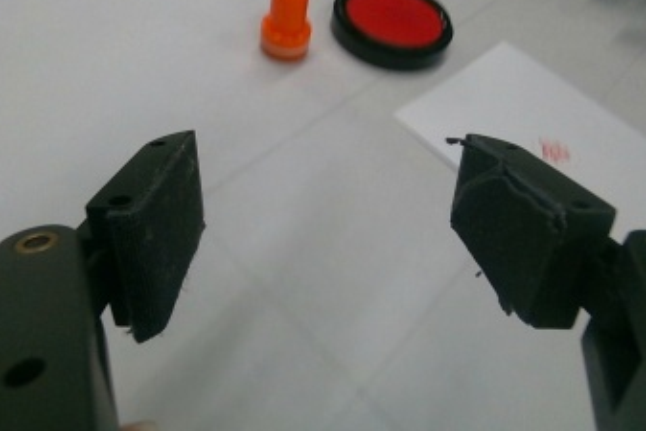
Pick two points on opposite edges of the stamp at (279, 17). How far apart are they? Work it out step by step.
Actual span ≈ 2.2 cm
Edge pixels: (263, 17), (307, 17)
Span in the image = 307 − 263 = 44 px
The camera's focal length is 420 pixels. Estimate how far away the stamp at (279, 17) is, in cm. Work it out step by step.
Distance from the camera = focal length × actual span / span in the image = 420 × 2.2 / 44 = 21.0 cm
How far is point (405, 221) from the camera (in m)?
0.172
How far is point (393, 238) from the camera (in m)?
0.167
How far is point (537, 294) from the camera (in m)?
0.082
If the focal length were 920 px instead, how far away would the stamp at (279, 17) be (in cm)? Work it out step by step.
Distance from the camera = focal length × actual span / span in the image = 920 × 2.2 / 44 = 46.0 cm
